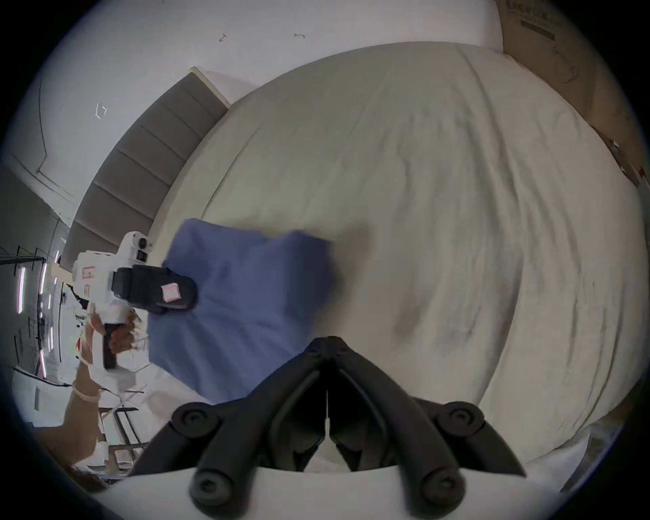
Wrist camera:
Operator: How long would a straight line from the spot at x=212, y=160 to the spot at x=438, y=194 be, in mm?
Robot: 569 mm
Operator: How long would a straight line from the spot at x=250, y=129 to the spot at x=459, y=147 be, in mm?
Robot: 486 mm
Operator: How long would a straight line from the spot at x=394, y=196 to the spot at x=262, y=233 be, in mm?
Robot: 162 mm
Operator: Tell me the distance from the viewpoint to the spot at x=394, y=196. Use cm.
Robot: 17.8 cm
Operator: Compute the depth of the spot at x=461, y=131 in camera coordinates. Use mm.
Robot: 168 mm
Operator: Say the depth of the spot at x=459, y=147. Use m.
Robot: 0.164 m
